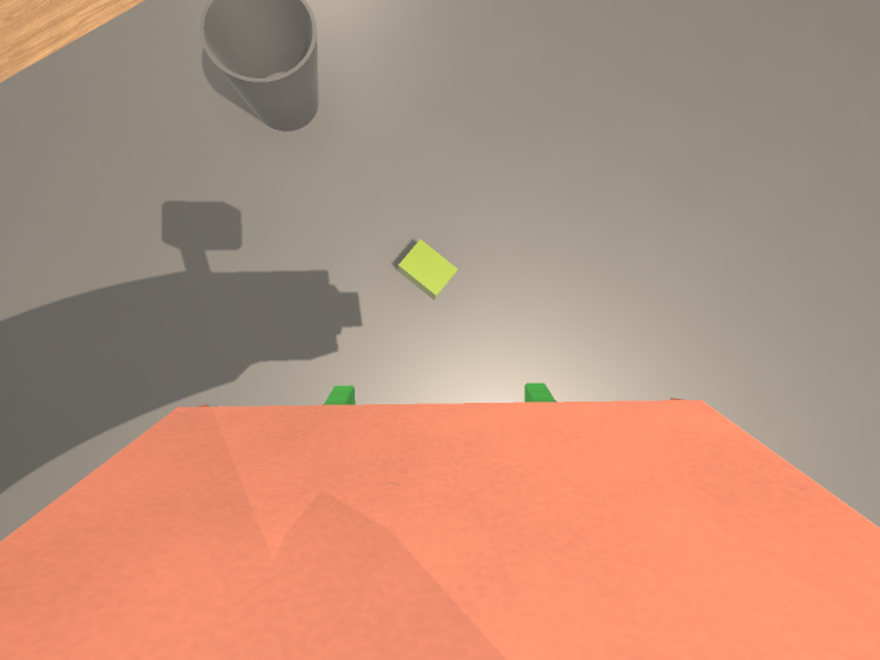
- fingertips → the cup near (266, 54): 0.41 metres.
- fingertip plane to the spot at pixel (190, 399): 0.24 metres.
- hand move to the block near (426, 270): Left: 0.01 metres, up: 0.01 metres, forward: 0.28 metres.
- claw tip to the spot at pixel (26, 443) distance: 0.42 metres.
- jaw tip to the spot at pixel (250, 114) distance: 0.41 metres.
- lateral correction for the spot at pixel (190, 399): Left.
